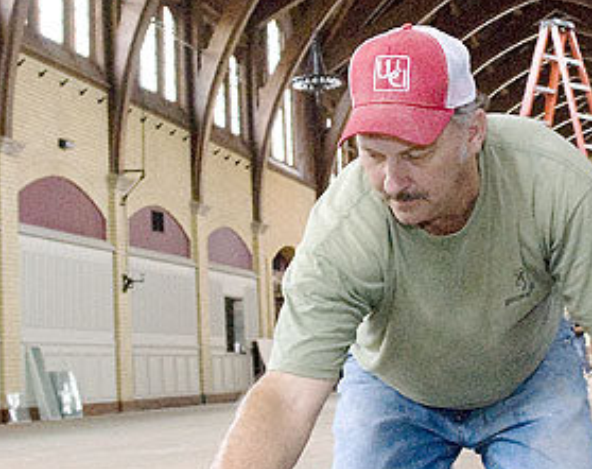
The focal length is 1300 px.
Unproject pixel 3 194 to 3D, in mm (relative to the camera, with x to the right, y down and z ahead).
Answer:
(-3938, -541, 17317)

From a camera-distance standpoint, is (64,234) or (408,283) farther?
(64,234)

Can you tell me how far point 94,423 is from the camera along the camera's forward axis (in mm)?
15941

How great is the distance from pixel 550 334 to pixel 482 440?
34 centimetres

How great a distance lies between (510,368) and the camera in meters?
3.09

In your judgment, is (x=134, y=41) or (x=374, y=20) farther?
(x=374, y=20)

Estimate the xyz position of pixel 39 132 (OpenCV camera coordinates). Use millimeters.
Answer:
(-3708, -1470, 18591)

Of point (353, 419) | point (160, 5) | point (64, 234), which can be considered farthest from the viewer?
point (160, 5)

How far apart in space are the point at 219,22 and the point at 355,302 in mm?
21990

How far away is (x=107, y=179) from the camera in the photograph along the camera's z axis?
20.8 metres

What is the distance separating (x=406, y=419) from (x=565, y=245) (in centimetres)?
75

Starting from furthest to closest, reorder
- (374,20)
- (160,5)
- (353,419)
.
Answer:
(374,20)
(160,5)
(353,419)

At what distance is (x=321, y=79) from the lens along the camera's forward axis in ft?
68.4

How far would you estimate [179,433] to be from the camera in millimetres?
12041

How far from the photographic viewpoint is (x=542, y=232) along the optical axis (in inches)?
108

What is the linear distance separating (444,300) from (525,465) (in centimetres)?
62

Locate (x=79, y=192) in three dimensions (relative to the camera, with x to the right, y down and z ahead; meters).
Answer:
(-3.33, -0.65, 19.88)

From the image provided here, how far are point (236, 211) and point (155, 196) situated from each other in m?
4.43

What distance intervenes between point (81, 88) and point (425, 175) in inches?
706

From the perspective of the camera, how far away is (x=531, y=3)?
3536 cm

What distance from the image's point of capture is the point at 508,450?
3.25 meters

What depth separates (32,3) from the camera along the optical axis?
18702 millimetres

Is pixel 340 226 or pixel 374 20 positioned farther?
pixel 374 20
